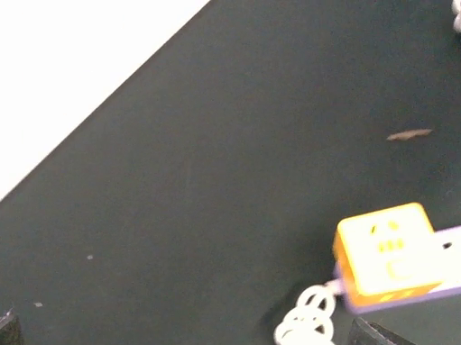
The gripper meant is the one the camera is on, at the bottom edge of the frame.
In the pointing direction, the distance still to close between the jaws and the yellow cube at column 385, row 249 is 5.9 inches.
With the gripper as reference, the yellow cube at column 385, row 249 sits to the right.
